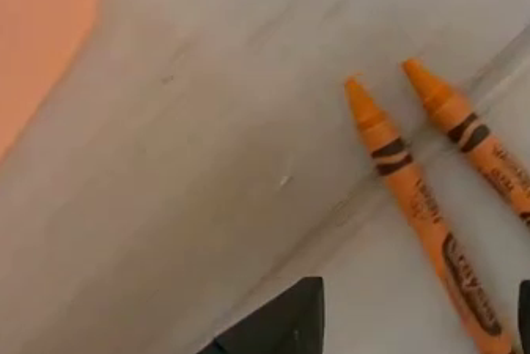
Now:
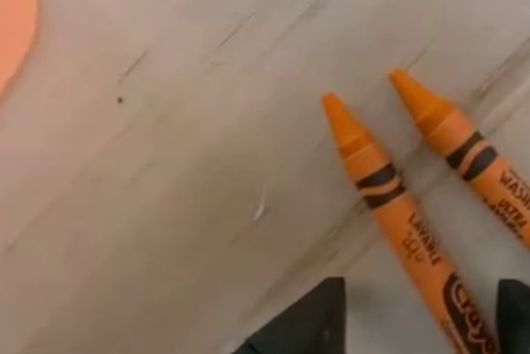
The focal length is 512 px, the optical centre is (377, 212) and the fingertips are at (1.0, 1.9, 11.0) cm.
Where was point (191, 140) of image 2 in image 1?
[227, 117]
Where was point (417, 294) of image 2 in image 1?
[420, 248]
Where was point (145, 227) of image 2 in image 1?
[181, 193]
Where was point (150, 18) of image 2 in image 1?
[197, 9]
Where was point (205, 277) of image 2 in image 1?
[233, 237]
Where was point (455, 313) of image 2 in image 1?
[451, 266]
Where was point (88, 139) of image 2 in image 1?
[136, 114]
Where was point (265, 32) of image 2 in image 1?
[296, 25]
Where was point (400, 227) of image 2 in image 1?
[407, 191]
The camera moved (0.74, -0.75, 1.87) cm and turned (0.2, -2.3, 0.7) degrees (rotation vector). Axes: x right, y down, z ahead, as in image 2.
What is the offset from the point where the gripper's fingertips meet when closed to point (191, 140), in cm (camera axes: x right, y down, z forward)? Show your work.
In image 1: (227, 117)
Lens distortion: small
Without the rotation = (227, 117) rotated by (-0.2, 2.3, -0.7) degrees = (248, 122)
Parallax in x = 248 - 191 = 57 px
Pixels from centre = 248 - 377 = -129 px
Depth = (focal length · move right - pixels from centre · move ahead) / parallax = (512 · 0.74 - (-129) · 1.87) / 57 = (378.88 - (-241.23)) / 57 = 620.11 / 57 = 10.9 cm
Right of the camera = (x - centre x) · depth / focal length = (191 - 377) · 10.9 / 512 = -4.0 cm
Down from the camera = (y - centre y) · depth / focal length = (140 - 212) · 10.9 / 512 = -1.5 cm
From the fingertips = (right, down, depth) - fingertips = (-4.0, -1.5, 10.9) - (1.0, 1.9, 11.0) = (-5.0, -3.4, -0.1) cm
Between the fingers? no
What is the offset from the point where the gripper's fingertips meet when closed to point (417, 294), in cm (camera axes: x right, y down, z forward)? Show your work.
In image 1: (420, 248)
Lens distortion: small
Without the rotation = (420, 248) rotated by (-0.2, 2.3, -0.7) degrees = (441, 249)
Parallax in y = 249 - 294 = -45 px
Pixels from centre = 249 - 212 = 37 px
Depth = (focal length · move down - pixels from centre · move ahead) / parallax = (512 · (-0.75) - 37 · 1.87) / (-45) = (-384 - 69.19) / (-45) = -453.19 / (-45) = 10.1 cm
Right of the camera = (x - centre x) · depth / focal length = (417 - 377) · 10.1 / 512 = 0.8 cm
Down from the camera = (y - centre y) · depth / focal length = (294 - 212) · 10.1 / 512 = 1.6 cm
From the fingertips = (right, down, depth) - fingertips = (0.8, 1.6, 10.1) - (1.0, 1.9, 11.0) = (-0.2, -0.3, -0.9) cm
Between the fingers? yes
